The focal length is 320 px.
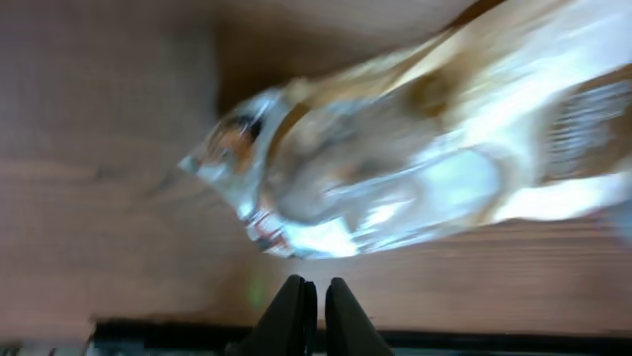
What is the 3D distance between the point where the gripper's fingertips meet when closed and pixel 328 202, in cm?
6.8

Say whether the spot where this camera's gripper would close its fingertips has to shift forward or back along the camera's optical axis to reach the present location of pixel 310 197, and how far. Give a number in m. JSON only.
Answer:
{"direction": "forward", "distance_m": 0.063}

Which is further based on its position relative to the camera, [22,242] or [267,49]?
[22,242]

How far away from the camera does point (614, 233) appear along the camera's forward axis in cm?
25.2

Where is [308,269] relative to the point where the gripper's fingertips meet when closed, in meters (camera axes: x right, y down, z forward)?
(-0.007, 0.042, 0.173)

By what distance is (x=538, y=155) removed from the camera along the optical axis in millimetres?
159

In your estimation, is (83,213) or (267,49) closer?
(267,49)

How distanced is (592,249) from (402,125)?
243 mm

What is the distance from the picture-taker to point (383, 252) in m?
0.26

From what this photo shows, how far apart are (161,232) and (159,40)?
5.56 inches

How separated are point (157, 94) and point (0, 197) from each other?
14.0 cm

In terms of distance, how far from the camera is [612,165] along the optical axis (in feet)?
0.55

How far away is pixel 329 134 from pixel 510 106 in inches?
3.10

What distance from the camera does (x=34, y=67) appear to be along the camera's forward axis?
0.15 meters

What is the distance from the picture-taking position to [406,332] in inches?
14.15

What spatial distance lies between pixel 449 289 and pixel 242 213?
0.728 feet

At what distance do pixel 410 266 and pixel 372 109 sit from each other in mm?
175

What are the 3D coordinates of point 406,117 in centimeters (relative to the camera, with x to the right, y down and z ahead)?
(3.9, -2.7, 14.2)

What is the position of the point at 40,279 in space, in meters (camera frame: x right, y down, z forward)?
(-0.232, 0.084, 0.266)

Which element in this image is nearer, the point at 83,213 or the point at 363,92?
the point at 363,92

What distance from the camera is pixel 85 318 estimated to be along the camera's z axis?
1.031 ft

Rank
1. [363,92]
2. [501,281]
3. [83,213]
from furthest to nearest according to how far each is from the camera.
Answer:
[501,281] > [83,213] > [363,92]

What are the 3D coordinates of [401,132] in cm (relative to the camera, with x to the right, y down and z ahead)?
(3.7, -2.1, 14.4)

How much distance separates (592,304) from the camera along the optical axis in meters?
0.33

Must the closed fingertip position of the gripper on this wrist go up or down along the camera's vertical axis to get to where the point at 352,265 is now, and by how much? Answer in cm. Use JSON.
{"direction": "down", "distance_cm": 3.8}

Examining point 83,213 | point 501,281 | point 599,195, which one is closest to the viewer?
point 599,195

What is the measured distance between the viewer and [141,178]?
197 mm
